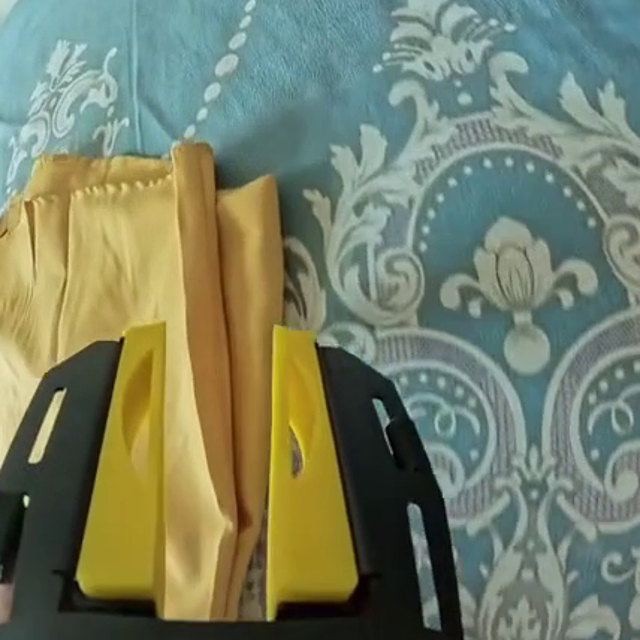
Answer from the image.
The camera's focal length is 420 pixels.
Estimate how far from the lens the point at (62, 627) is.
3.9 cm.
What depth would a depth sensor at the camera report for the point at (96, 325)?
31.9 cm.
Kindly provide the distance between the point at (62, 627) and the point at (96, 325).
32.3 cm.
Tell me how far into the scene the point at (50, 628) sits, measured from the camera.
3.8 cm.
